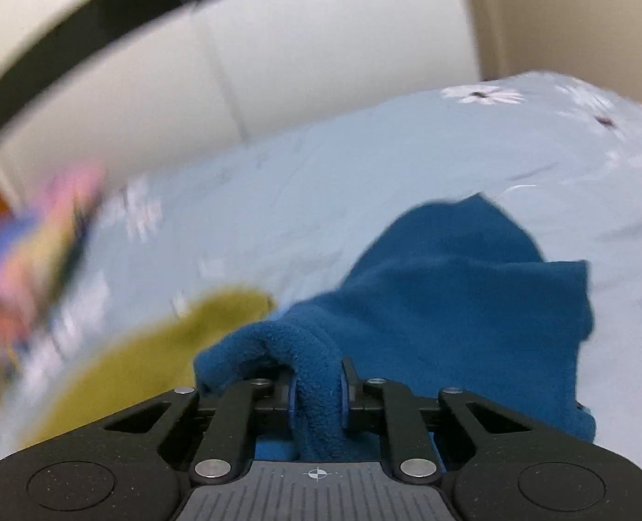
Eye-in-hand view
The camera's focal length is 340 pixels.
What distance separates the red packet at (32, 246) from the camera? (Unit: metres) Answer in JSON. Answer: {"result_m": null}
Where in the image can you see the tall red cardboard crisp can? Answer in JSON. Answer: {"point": null}
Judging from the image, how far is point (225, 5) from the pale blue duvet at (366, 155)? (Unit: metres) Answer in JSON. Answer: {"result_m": 0.891}
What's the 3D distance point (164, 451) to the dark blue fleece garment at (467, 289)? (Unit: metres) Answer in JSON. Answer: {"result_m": 0.258}
